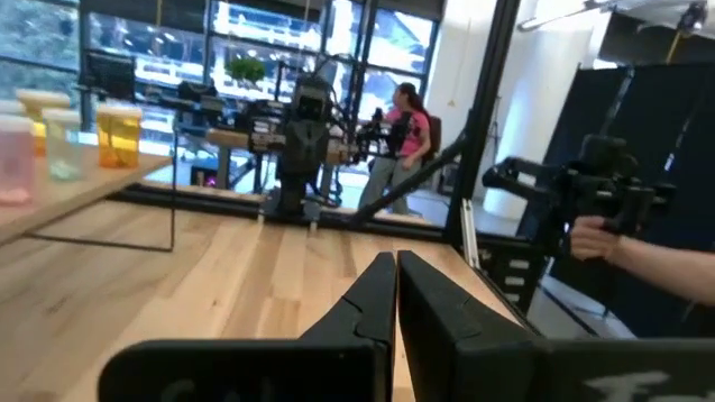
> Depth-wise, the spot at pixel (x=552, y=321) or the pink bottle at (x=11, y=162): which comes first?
The pink bottle at (x=11, y=162), I think.
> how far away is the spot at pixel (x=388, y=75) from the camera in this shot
Close to 4.24m.
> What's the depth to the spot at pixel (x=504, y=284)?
Roughly 0.84m from the viewpoint.
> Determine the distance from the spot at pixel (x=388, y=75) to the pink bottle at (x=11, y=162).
Around 4.28m, point to point.
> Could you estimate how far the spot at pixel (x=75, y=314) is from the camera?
I'd estimate 0.38m.
